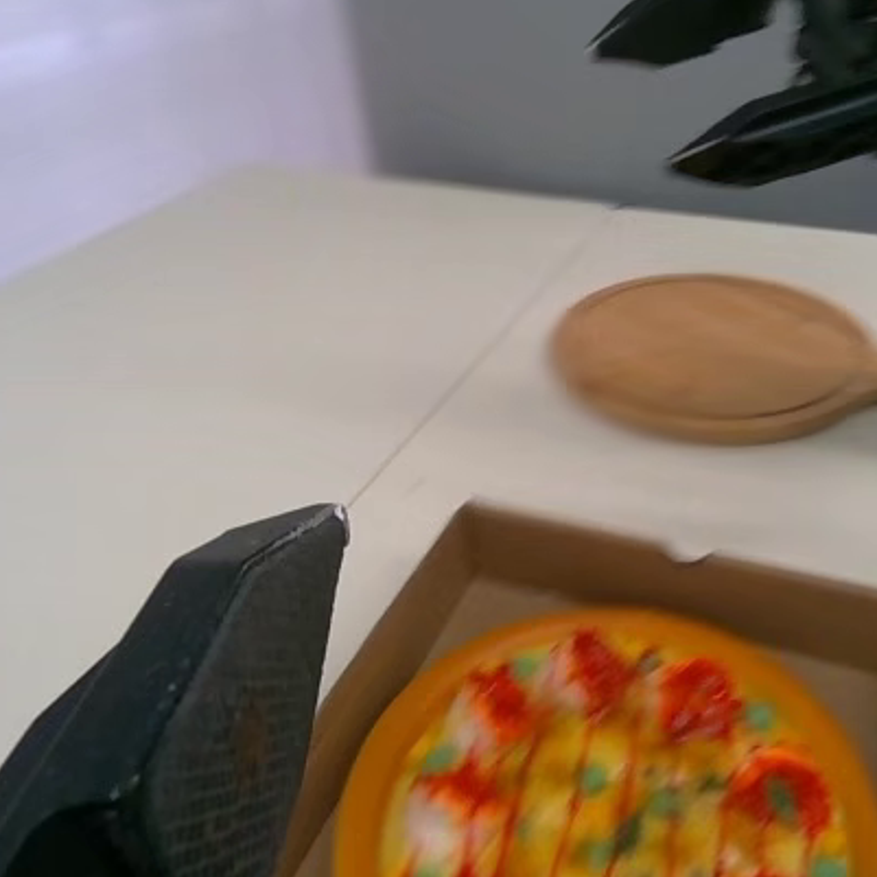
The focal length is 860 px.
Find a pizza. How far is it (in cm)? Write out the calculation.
Pixel: (606, 808)
Edge pixels: (388, 792), (834, 792)
Span in the image = 834 - 388 = 446 px
Actual span ≈ 14.0 cm
Depth = focal length × actual span / span in the image = 860 × 14.0 / 446 = 27.0 cm
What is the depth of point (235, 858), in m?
0.068
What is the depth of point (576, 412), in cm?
48.4
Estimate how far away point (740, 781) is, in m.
0.268
